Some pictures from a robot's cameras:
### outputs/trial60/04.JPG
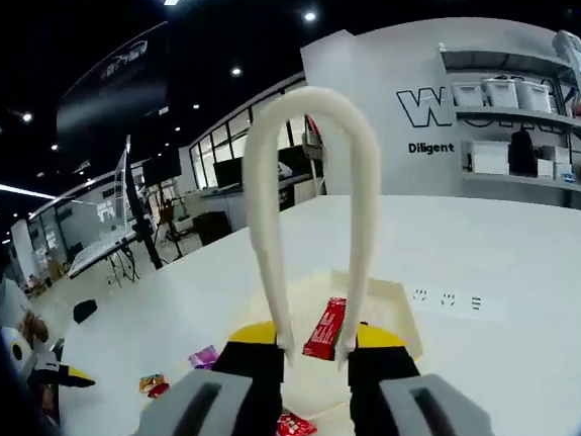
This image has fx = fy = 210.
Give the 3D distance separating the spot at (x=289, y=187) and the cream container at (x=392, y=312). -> 230.3 centimetres.
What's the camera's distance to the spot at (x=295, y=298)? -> 28.0 centimetres.
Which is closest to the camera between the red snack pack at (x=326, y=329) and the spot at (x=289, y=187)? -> The red snack pack at (x=326, y=329).
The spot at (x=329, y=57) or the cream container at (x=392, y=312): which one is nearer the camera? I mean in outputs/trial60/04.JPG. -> The cream container at (x=392, y=312).
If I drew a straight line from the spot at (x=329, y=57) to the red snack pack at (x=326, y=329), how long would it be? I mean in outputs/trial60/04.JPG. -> 302.8 centimetres.
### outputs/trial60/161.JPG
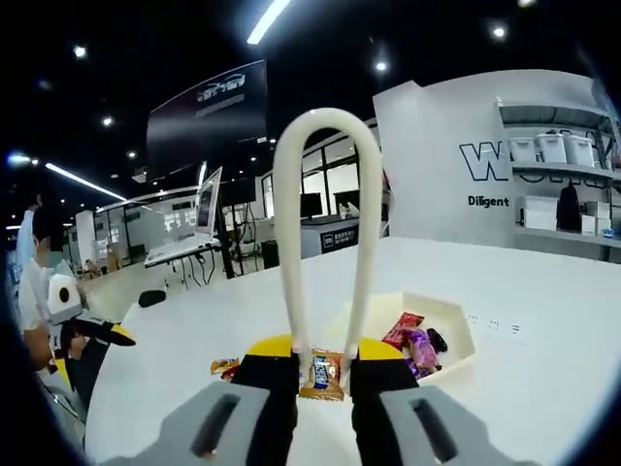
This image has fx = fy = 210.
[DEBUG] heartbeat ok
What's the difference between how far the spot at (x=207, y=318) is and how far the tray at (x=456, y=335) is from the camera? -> 14.2 centimetres.
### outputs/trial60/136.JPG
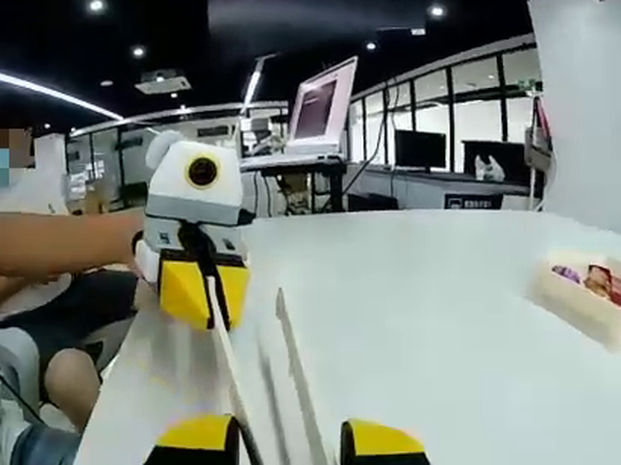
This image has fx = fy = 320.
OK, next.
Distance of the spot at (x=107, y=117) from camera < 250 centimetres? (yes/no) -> No.
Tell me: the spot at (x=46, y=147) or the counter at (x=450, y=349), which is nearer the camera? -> The counter at (x=450, y=349).
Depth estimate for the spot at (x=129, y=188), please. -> 513.3 centimetres.
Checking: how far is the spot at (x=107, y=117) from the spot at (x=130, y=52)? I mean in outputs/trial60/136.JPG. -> 202.3 centimetres.
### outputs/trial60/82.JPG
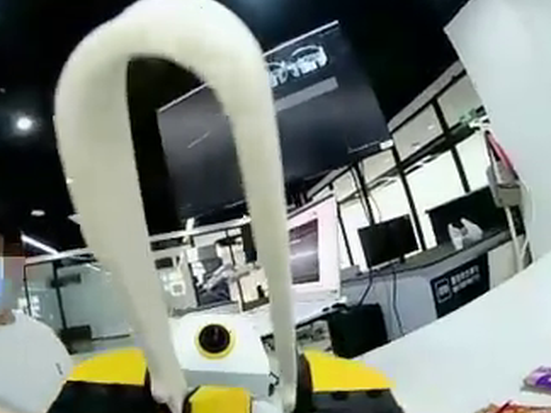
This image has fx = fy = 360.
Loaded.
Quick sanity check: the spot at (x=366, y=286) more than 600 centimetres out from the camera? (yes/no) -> No.
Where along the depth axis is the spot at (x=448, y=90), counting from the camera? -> 380.4 centimetres.
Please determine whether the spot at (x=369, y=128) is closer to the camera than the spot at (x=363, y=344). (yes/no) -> Yes.
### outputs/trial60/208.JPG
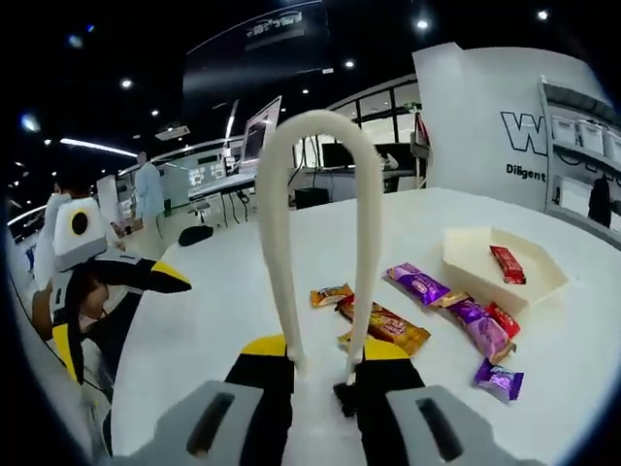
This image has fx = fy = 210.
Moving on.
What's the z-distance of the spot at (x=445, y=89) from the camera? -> 170.7 centimetres.
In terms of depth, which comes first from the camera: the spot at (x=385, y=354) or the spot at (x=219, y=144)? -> The spot at (x=385, y=354).
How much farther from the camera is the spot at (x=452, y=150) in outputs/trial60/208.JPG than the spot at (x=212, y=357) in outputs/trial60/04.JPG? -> 185.3 centimetres.
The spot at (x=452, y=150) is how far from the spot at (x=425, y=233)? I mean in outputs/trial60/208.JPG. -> 253.8 centimetres.
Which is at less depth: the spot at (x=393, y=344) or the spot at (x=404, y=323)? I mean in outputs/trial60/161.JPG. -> The spot at (x=393, y=344).
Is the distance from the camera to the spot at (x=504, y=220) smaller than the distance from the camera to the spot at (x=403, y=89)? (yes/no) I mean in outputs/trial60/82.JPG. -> Yes.
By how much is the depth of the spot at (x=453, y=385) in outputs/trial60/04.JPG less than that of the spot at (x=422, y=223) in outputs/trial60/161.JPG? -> 225.4 centimetres.
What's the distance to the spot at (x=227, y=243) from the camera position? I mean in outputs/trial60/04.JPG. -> 64.2 centimetres.
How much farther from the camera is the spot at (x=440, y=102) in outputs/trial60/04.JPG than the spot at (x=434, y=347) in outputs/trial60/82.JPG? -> 115.9 centimetres.
